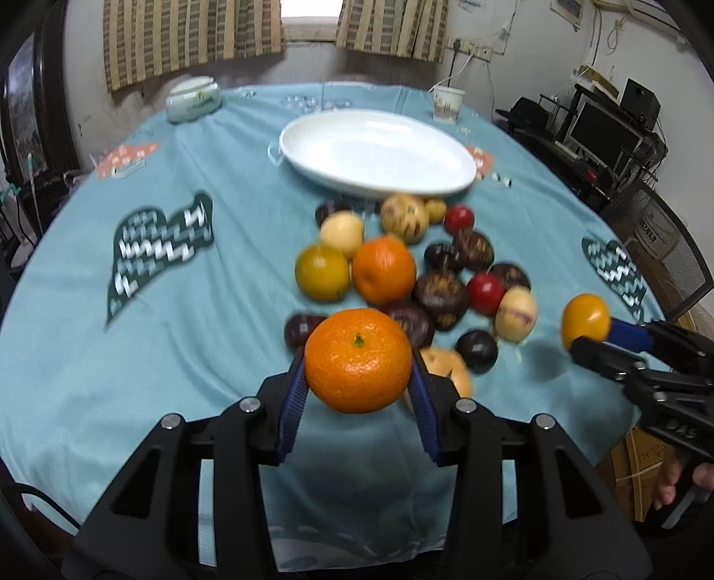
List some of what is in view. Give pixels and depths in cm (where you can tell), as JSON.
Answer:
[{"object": "bright orange mandarin", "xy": [359, 359], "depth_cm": 9.4}, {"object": "chair", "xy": [669, 250]}]

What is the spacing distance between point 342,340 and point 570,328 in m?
0.140

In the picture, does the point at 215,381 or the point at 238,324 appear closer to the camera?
the point at 215,381

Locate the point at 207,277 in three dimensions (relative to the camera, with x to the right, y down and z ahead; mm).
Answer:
(-120, -4, 197)

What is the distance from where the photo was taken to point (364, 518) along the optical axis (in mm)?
104

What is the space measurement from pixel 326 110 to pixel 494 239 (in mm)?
431

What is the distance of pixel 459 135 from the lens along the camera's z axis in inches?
17.75

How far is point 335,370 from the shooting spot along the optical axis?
0.305 ft

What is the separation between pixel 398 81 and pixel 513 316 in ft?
4.197

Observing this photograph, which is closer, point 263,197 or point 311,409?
point 311,409

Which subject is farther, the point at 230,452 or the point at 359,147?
the point at 359,147

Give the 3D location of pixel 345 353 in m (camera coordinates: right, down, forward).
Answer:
(-0.004, 0.025, 0.095)

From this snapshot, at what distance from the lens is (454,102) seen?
460mm

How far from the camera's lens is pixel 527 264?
24.8cm

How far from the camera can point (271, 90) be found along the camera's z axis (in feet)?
1.816

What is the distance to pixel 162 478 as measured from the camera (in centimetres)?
4.0

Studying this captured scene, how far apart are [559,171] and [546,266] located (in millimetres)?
962

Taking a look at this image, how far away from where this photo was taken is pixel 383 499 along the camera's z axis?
0.112 metres
